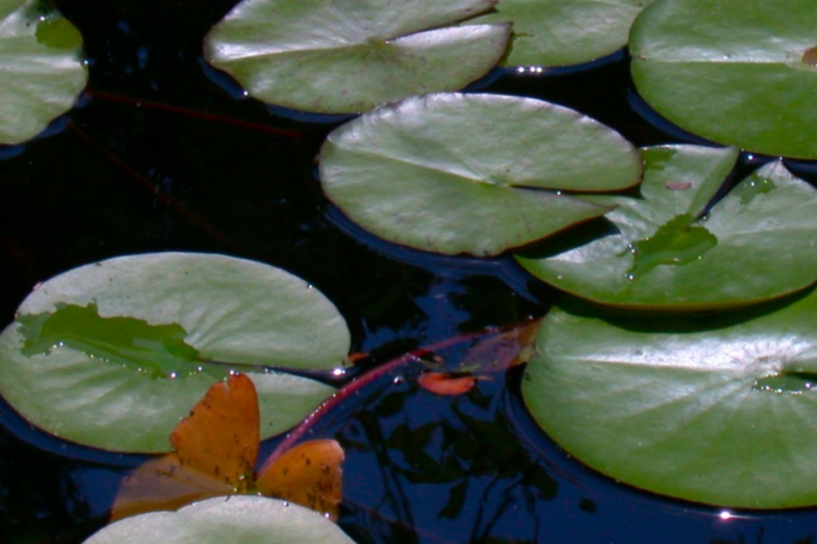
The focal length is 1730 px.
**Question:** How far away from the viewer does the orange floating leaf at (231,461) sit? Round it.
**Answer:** 0.72 m.

